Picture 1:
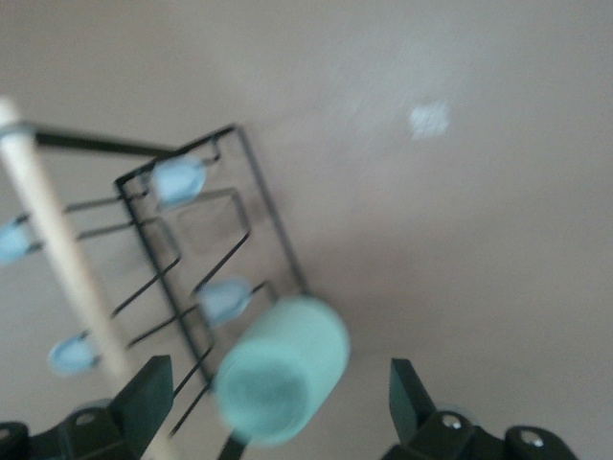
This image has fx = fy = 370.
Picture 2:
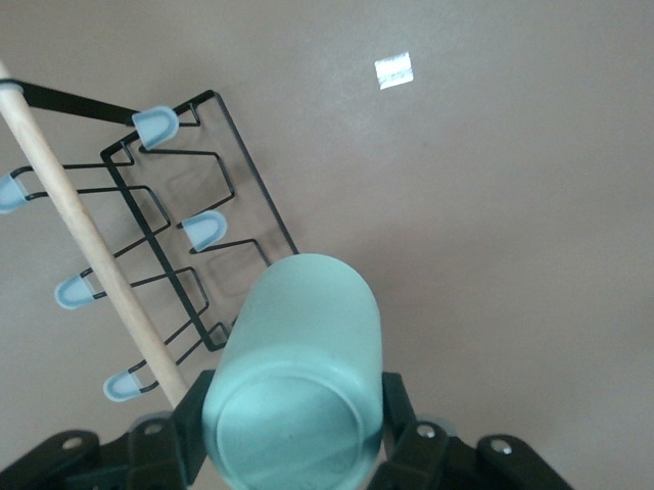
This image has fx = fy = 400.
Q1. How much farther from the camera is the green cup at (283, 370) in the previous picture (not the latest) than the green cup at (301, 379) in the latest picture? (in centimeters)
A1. 12.3

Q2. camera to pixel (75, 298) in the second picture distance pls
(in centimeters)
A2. 25.5

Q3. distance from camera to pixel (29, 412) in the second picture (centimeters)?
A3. 46.5

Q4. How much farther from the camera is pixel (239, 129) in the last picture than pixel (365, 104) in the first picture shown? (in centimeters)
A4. 6.0

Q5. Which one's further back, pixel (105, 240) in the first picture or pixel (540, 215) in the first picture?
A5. pixel (105, 240) in the first picture

